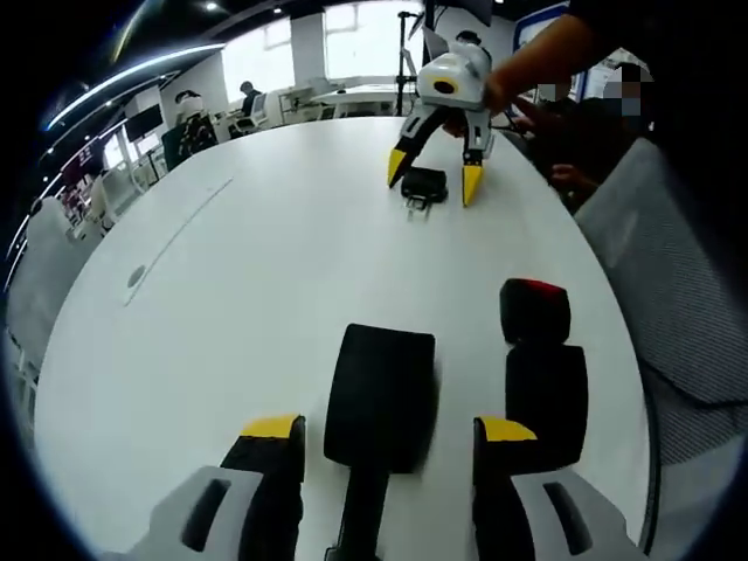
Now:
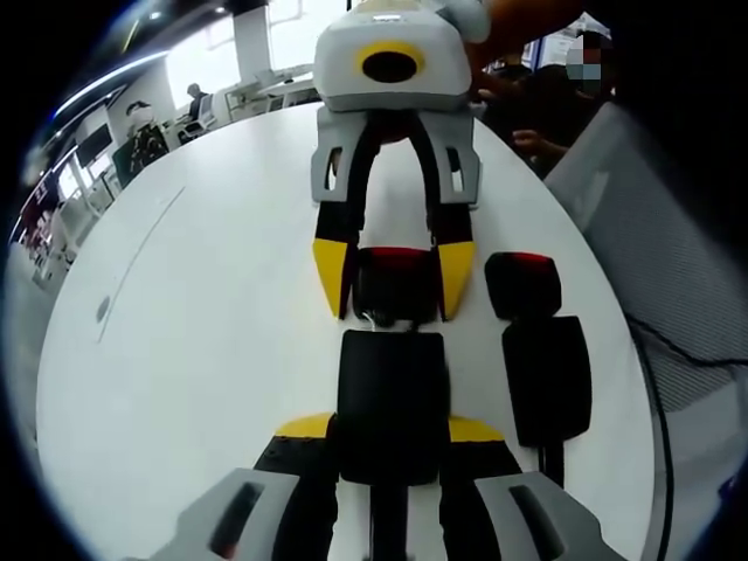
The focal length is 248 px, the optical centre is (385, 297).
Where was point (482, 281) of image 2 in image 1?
[496, 303]
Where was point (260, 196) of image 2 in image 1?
[302, 199]
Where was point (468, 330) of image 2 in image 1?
[473, 345]
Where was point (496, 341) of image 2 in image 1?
[500, 362]
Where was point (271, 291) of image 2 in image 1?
[300, 285]
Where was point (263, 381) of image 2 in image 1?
[277, 363]
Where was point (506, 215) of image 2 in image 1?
[532, 245]
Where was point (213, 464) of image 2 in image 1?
[212, 429]
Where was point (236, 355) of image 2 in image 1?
[257, 336]
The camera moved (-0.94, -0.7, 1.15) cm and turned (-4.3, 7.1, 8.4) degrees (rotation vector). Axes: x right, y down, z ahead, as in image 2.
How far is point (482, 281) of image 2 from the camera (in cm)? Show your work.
Match in image 1: (496, 303)
Lens distortion: too large to triangulate
Estimated depth ≈ 17.1 cm
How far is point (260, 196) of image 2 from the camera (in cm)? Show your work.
Match in image 1: (302, 199)
Lens distortion: too large to triangulate
Estimated depth ≈ 23.5 cm
